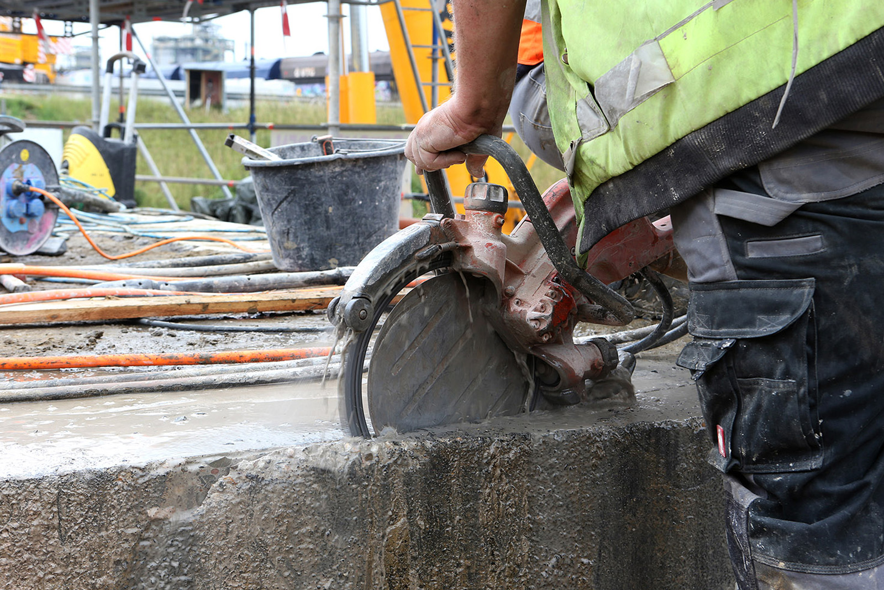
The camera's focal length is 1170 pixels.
Looking at this photo, what's the depth of the concrete cut-off saw at pixel 487,308? A rough figure will do. Say it as you would aloud. Answer: six feet
Camera-to-saw front handle at pixel 536,218 range? A rough figure will do. Say it as you would aloud. Answer: five feet
